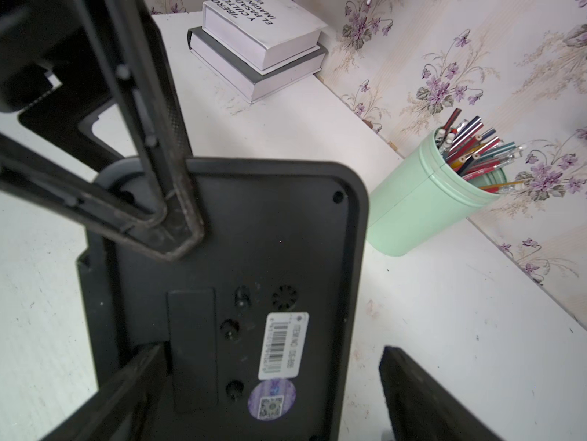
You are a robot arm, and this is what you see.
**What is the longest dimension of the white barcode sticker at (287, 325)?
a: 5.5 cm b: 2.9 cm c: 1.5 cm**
b

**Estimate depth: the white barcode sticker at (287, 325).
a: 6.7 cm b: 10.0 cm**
b

